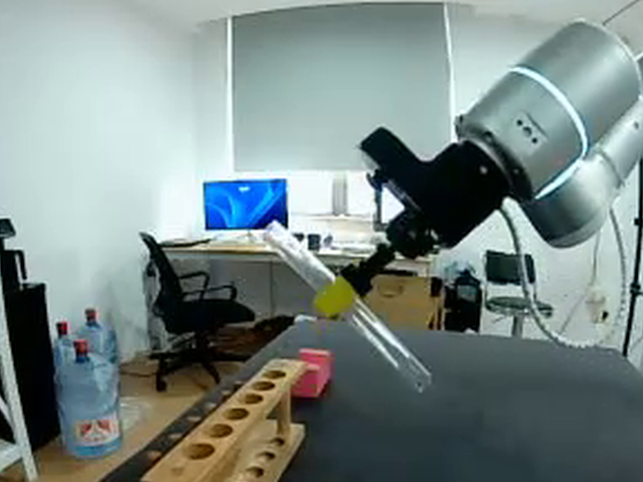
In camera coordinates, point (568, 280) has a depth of 2.70m.
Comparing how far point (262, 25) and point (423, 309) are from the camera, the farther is point (262, 25).
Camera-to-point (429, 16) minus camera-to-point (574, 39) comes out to 2.30m.
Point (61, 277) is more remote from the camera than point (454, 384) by 1.58m.
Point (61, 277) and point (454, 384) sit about 2.22m from each other.
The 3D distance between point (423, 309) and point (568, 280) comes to 1.21m.
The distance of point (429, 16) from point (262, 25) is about 1.10m.
